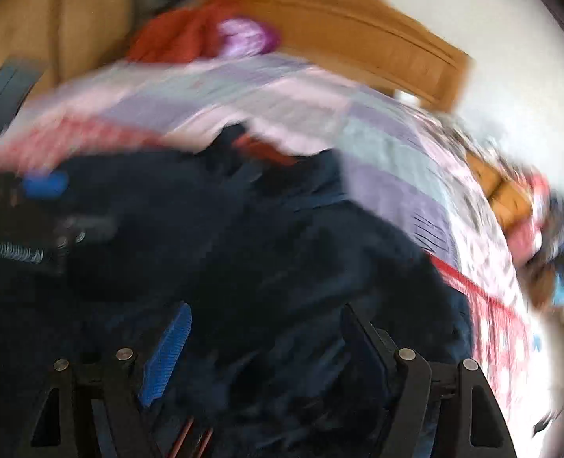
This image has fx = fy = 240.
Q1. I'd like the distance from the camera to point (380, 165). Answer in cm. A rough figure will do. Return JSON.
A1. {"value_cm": 52}

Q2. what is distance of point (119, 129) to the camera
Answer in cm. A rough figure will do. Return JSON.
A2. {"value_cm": 41}

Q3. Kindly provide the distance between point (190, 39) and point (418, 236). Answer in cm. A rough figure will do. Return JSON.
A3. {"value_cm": 128}

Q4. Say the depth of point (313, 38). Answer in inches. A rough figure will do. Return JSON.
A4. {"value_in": 49}

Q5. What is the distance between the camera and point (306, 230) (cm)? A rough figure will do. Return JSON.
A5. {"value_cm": 25}

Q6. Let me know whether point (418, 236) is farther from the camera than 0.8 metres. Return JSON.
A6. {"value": false}

